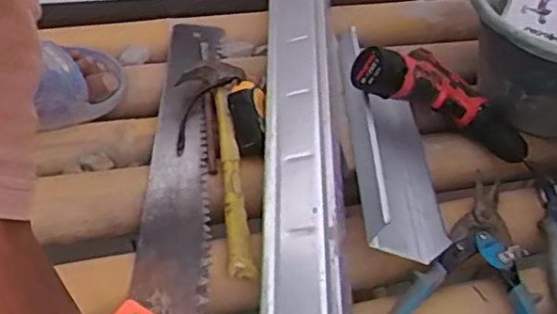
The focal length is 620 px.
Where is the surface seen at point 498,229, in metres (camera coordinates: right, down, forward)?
(0.237, 0.079, 0.665)

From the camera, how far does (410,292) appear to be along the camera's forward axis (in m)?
0.612

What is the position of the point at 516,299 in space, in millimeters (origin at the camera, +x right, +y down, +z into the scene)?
(236, 141, 613)

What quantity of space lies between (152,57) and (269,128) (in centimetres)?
20.9

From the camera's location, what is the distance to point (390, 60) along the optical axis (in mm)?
653

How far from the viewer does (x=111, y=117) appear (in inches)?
28.78

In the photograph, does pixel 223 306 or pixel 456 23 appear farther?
pixel 456 23

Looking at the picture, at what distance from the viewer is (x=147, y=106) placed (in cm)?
73.3

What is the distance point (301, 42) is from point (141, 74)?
199mm

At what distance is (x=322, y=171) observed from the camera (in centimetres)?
61.7

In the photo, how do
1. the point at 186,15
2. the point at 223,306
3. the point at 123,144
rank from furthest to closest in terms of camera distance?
the point at 186,15 > the point at 123,144 > the point at 223,306

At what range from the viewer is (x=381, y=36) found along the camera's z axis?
96.7 centimetres

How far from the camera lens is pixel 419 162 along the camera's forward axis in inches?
26.55

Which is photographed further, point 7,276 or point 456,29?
point 456,29

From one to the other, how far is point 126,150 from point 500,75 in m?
0.452

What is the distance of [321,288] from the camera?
21.92 inches

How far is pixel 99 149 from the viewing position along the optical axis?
27.51 inches

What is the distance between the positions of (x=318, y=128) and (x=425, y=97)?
15.2 cm

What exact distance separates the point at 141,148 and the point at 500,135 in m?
0.418

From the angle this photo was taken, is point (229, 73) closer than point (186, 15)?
Yes

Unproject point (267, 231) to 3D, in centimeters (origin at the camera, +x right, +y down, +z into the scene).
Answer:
(-1.1, 7.2, 60.4)

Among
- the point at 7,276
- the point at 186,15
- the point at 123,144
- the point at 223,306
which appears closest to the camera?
the point at 7,276

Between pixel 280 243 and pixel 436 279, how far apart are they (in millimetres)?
164
